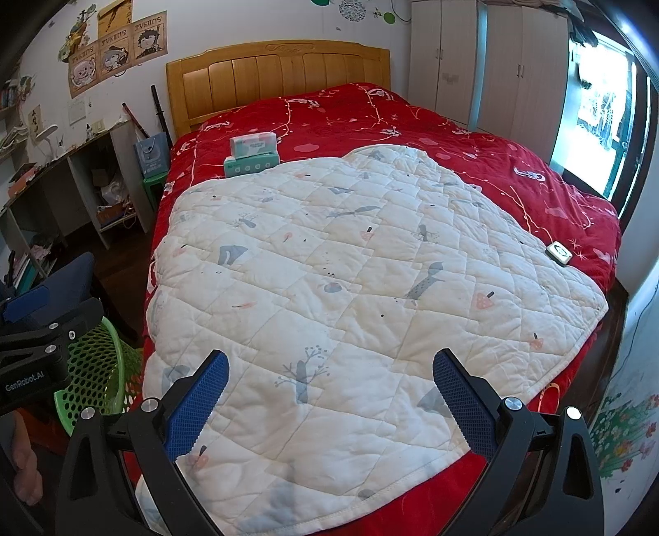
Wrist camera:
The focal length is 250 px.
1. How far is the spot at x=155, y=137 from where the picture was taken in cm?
120.8
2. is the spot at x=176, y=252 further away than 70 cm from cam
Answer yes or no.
no
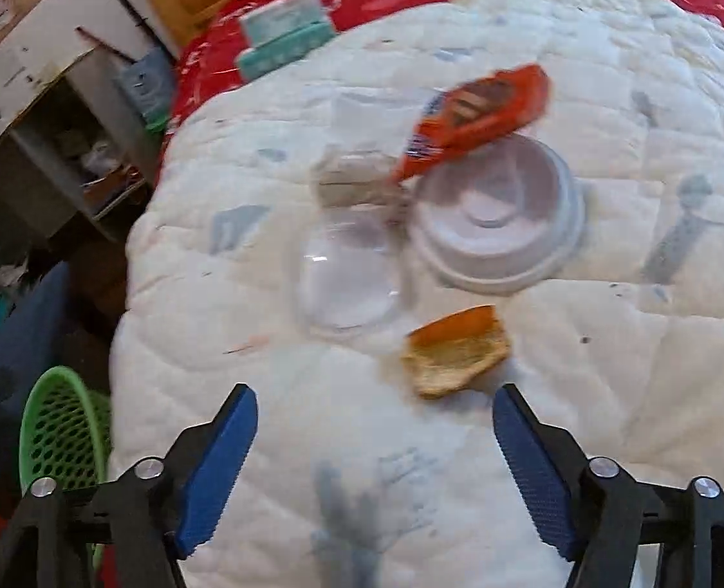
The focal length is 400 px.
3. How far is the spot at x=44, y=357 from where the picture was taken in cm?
50.8
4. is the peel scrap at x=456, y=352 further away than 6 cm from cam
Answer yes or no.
yes
